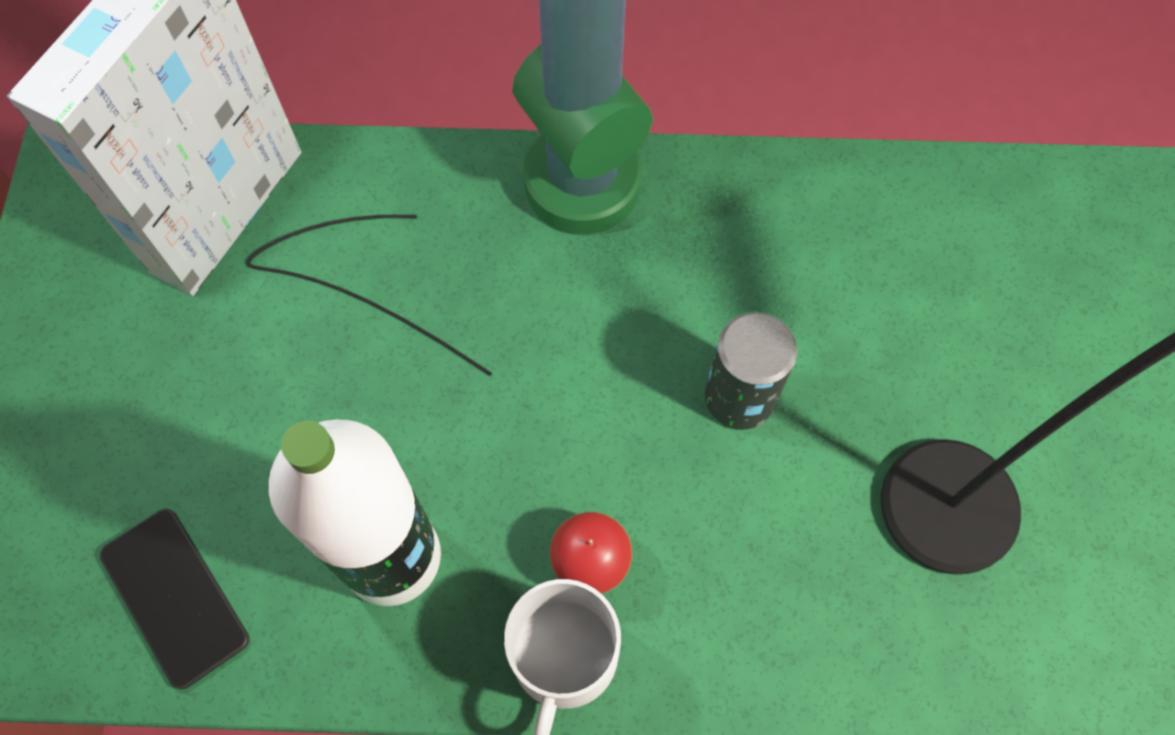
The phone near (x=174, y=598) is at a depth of 93 cm.
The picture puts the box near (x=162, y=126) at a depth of 89 cm.
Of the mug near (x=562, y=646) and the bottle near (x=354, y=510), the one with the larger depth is the mug.
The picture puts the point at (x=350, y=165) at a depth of 111 cm.
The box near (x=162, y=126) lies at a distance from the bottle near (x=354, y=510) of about 40 cm.
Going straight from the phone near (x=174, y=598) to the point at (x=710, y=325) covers 54 cm.
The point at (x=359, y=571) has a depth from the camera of 80 cm.
